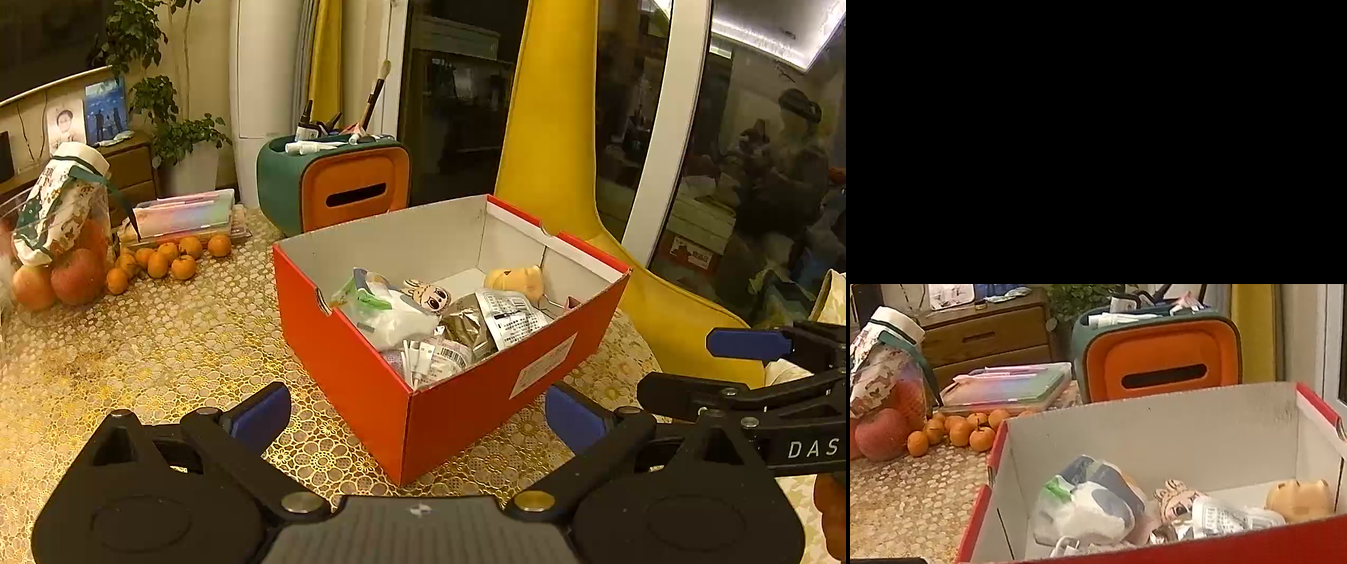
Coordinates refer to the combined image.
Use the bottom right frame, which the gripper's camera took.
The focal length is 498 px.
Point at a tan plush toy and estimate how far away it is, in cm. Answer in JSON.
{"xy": [1298, 498], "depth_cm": 37.4}
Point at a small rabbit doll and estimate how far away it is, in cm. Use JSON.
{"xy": [1177, 504], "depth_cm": 43.2}
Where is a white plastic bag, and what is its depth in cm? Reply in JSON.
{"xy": [1085, 507], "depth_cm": 35.4}
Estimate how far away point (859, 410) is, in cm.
58.1
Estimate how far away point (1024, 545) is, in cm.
43.6
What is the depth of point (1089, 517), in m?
0.352
